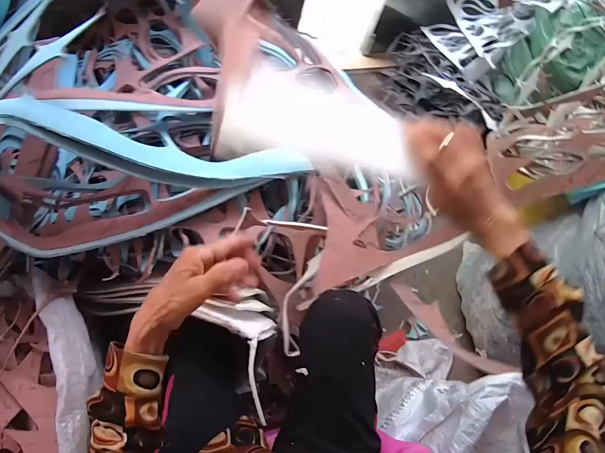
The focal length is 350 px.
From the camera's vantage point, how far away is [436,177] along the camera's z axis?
28.3cm

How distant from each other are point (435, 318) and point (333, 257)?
281 millimetres

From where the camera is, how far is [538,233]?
2.696 feet

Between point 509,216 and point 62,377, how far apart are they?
0.533 meters

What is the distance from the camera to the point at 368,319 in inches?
17.76

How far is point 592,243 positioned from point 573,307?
512 mm

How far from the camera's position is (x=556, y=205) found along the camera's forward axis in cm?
101.5

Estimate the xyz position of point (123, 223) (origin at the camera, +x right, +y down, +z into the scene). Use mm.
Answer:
(-271, -5, 475)

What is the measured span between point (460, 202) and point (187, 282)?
0.256m

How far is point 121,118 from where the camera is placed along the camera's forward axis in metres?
0.599

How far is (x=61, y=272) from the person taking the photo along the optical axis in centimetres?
46.1

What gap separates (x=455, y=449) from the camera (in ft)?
1.186

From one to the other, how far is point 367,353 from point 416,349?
1.883 feet

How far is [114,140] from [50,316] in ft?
0.809

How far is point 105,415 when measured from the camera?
27.4 centimetres

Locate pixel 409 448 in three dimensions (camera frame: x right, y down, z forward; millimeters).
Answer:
(138, 294, 376)

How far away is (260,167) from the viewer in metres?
0.561

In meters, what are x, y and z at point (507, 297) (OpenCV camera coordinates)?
(0.204, 0.071, 0.298)
